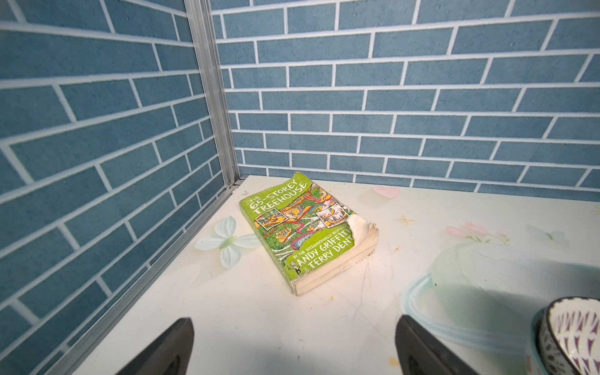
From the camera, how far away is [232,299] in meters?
0.24

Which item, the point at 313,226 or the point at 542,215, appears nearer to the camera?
the point at 313,226

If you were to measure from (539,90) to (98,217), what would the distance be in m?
0.68

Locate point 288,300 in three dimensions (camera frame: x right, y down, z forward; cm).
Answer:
(-0.5, 10.7, 24.0)

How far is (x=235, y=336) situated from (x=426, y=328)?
0.19 meters

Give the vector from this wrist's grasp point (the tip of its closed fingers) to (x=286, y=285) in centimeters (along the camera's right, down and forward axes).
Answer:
(-0.8, 4.7, 16.2)

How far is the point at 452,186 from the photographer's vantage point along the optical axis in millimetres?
443

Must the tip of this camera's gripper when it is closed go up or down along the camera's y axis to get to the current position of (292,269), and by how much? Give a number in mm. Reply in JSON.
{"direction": "down", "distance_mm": 24}

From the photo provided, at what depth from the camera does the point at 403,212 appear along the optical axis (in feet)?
1.20

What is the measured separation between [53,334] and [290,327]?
0.893 ft

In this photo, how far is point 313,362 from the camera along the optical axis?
18.9 centimetres

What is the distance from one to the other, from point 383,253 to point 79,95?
41.5 centimetres

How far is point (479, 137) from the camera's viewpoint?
0.39 metres

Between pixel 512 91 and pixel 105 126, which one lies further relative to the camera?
pixel 512 91

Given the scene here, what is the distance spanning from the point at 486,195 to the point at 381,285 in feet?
1.07

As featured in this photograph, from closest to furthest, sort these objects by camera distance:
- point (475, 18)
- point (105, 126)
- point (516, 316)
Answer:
point (516, 316), point (105, 126), point (475, 18)

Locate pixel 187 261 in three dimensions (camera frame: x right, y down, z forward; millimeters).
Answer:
(-150, 80, 296)

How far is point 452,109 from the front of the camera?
382 mm

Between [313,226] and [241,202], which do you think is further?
[241,202]

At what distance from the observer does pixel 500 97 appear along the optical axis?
0.36 m

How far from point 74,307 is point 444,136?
624 mm

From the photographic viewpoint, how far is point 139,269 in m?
0.34

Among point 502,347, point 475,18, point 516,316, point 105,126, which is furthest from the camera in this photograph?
point 475,18

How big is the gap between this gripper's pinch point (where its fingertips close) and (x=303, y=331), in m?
0.14

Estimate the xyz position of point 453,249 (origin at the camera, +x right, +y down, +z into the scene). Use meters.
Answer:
(0.225, 0.064, 0.293)

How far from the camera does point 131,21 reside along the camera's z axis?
0.29 metres

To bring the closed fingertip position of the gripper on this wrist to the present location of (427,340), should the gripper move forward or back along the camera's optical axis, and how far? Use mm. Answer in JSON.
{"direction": "back", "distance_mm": 23}
